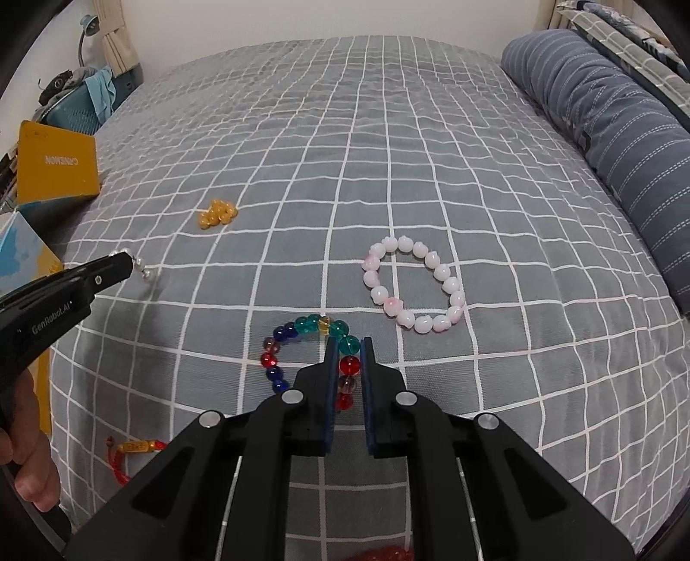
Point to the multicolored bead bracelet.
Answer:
(300, 329)

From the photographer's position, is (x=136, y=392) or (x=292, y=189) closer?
(x=136, y=392)

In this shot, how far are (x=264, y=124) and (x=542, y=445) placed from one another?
0.506 meters

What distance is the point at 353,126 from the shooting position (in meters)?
0.340

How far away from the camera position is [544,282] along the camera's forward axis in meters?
0.183

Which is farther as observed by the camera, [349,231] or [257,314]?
[349,231]

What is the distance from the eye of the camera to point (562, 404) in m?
0.131

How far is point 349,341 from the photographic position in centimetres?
12.8

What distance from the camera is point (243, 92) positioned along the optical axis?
0.473 metres

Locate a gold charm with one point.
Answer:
(138,446)

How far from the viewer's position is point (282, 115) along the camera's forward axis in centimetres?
37.0

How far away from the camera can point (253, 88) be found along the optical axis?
1.563 feet

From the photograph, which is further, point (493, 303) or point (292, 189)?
point (292, 189)

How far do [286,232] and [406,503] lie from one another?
0.214 meters

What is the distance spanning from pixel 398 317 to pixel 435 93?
1.720 ft

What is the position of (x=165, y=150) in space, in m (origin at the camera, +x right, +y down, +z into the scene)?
(-0.325, -0.226, 0.336)

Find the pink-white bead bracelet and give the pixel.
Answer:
[413,284]

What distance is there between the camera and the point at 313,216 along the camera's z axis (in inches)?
8.82

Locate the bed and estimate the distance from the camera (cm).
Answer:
[387,152], 29.5 cm

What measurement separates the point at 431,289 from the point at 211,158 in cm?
32.7

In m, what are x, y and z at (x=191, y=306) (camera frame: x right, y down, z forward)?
(-0.119, 0.019, 0.171)
